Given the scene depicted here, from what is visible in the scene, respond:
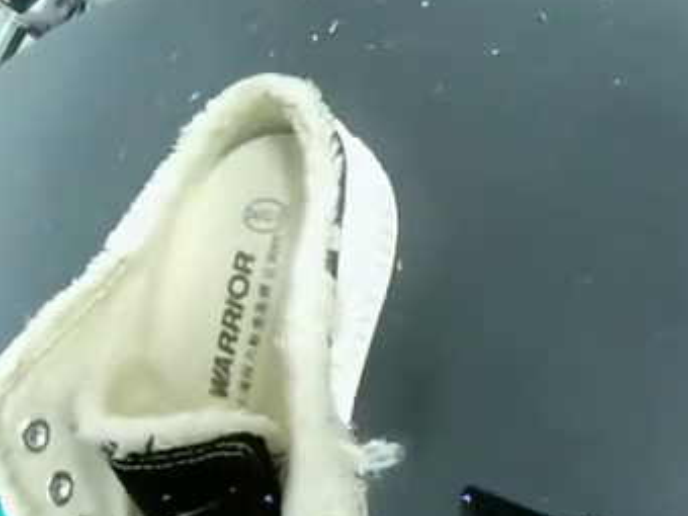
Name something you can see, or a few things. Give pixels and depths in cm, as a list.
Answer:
- shoe (215, 355): 11.2 cm

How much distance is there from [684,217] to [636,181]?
24mm

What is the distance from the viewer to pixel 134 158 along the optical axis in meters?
0.20

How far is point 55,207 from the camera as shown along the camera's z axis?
21.9 centimetres

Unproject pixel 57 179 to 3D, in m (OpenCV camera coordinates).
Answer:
(-0.179, -0.059, 0.224)

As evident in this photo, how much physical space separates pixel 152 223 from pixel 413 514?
13.2cm

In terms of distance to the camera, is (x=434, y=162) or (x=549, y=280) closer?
(x=549, y=280)

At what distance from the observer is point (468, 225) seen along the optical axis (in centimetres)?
14.8

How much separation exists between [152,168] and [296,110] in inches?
4.30

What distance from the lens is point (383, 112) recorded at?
0.547 feet

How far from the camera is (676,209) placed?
12.7 centimetres

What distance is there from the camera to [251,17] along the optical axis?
0.20 metres

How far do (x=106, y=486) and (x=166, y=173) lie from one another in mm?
94

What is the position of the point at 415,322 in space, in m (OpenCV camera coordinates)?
(0.025, 0.022, 0.146)

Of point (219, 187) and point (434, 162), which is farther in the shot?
point (434, 162)

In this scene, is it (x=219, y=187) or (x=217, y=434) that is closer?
(x=217, y=434)

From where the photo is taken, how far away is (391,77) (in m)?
0.17

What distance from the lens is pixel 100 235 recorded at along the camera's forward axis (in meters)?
0.20
